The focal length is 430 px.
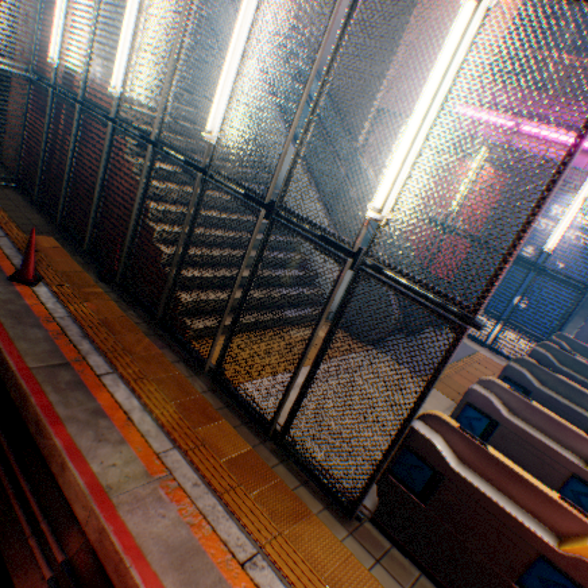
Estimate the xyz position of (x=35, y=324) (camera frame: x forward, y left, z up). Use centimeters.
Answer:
(549, 348, -41)

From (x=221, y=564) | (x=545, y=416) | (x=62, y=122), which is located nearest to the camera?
(x=221, y=564)

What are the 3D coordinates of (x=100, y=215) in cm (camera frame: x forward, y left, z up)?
(795, 371, 149)

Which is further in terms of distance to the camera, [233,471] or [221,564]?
[233,471]

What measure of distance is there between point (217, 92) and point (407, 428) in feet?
14.4

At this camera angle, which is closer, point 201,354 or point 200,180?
point 200,180

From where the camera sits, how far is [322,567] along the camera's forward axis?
3954 mm

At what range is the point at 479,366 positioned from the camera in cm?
1073

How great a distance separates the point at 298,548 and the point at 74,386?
118 inches

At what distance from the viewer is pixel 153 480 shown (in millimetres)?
4048

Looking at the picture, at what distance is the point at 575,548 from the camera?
3628 mm

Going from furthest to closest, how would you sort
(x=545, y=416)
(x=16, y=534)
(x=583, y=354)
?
1. (x=583, y=354)
2. (x=545, y=416)
3. (x=16, y=534)

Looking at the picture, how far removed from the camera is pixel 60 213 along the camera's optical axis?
27.6 feet

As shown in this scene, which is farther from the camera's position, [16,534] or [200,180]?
[200,180]

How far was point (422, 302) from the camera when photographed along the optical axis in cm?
396

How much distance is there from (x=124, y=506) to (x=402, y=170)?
3894 millimetres

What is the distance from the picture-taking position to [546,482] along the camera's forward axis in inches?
216

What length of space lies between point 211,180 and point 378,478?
4.13 m

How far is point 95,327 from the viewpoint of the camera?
593 cm

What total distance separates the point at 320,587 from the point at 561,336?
9.34m

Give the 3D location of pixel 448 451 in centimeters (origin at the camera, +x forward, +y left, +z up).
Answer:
(432, -148, -154)

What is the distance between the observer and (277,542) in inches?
157

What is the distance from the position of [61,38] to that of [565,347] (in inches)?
494
